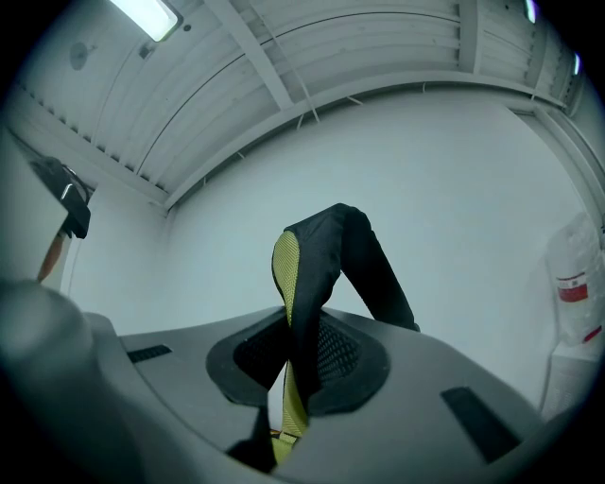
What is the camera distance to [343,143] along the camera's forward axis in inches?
29.84

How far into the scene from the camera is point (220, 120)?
88.8 cm

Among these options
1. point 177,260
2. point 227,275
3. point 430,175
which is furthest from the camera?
point 177,260

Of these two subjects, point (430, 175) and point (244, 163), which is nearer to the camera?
point (430, 175)

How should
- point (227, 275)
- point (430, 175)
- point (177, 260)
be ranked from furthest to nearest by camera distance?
point (177, 260) > point (227, 275) > point (430, 175)

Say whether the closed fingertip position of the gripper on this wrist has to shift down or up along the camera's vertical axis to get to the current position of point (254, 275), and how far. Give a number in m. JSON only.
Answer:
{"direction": "down", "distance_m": 0.126}

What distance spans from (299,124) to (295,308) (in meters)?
1.286

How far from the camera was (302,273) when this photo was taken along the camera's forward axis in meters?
0.098

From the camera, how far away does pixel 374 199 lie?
563mm

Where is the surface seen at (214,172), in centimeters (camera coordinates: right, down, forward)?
(-92.0, -66.9, 124.2)

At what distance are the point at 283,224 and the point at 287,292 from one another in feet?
1.983

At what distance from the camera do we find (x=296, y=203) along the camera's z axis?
2.330 feet

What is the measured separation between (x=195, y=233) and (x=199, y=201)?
37.9cm

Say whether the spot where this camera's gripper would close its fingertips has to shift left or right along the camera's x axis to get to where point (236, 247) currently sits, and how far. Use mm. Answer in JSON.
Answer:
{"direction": "left", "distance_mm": 373}

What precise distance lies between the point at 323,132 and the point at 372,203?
0.687 metres

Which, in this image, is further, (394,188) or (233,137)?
(233,137)

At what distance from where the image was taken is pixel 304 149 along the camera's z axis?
859 mm

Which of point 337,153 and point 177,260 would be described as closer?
point 337,153

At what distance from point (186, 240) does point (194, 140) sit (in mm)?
917

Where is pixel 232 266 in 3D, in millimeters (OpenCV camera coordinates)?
(-394, 153, 723)

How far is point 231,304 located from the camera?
640mm

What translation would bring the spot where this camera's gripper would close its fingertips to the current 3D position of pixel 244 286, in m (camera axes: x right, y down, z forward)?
(-0.286, 0.186, 0.542)

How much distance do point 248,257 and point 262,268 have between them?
116 mm

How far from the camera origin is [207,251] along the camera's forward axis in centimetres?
85.4

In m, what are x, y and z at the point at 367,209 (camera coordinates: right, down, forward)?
(0.262, -0.120, 0.563)

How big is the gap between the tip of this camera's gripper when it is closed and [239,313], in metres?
0.657

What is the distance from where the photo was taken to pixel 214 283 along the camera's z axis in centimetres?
73.4
